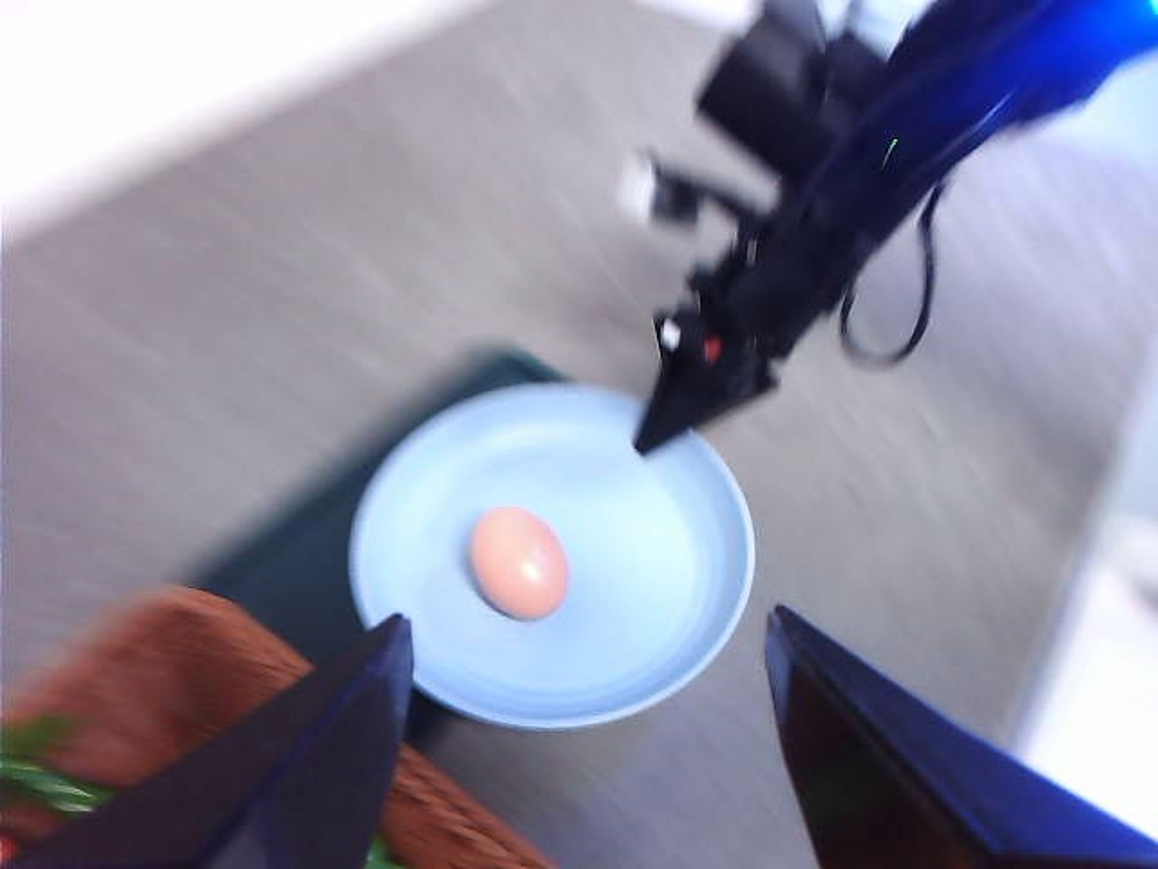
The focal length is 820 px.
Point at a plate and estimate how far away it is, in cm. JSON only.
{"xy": [654, 529], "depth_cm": 44.8}
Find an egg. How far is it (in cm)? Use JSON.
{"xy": [516, 551], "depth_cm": 40.7}
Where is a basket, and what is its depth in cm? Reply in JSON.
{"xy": [178, 665], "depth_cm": 40.2}
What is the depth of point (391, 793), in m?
0.347
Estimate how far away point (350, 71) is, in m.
0.870
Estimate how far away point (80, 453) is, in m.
0.529
